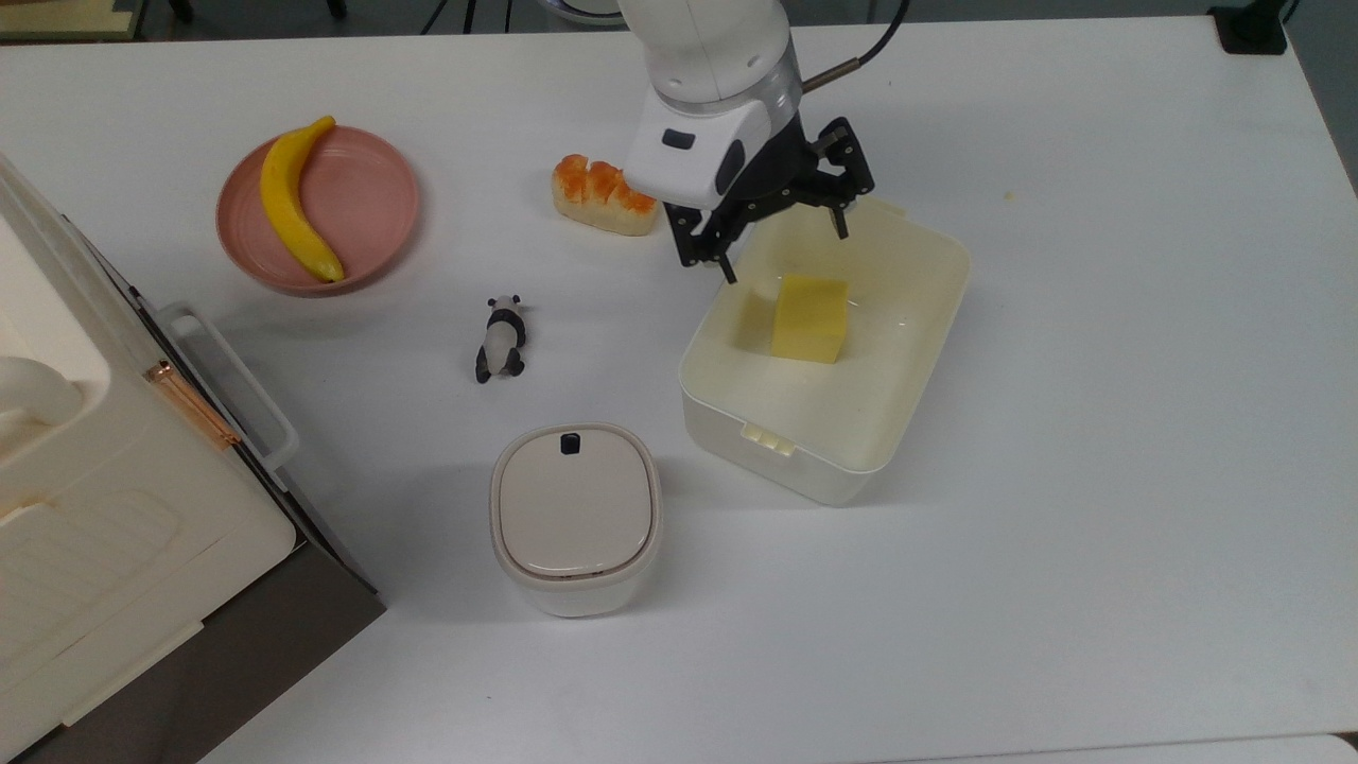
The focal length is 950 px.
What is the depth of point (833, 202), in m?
0.694
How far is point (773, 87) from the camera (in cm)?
55.1
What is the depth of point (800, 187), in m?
0.665
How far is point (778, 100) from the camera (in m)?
0.561
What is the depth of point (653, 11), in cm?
49.2
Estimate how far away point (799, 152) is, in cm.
62.0
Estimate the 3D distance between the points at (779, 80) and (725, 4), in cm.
7.4
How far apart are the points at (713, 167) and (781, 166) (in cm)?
8.2
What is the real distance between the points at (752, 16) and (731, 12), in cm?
1.7
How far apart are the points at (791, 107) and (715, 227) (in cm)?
14.0
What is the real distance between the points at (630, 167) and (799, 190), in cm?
14.5
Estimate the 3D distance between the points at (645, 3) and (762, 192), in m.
0.171
